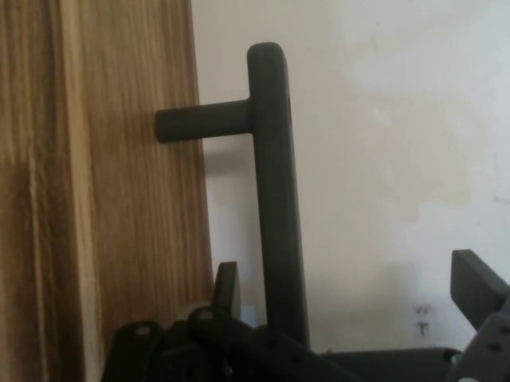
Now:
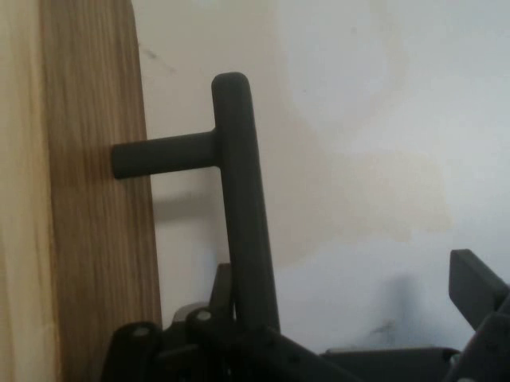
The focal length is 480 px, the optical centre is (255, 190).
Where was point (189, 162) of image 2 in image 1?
moved
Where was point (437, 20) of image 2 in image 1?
out of view
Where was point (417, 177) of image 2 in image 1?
out of view
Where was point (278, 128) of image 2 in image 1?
out of view
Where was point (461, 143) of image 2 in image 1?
out of view
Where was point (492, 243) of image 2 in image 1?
out of view
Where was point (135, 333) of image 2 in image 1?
on the gripper
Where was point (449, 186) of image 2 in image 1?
out of view
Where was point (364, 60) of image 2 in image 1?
out of view
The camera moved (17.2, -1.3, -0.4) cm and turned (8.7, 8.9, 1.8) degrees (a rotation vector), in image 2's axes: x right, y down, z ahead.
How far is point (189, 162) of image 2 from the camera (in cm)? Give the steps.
Match in image 1: it moved, so can't triangulate
Depth ≈ 17.8 cm
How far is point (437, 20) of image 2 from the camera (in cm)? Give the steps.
Match in image 1: out of view, so can't triangulate
Depth ≈ 25.6 cm
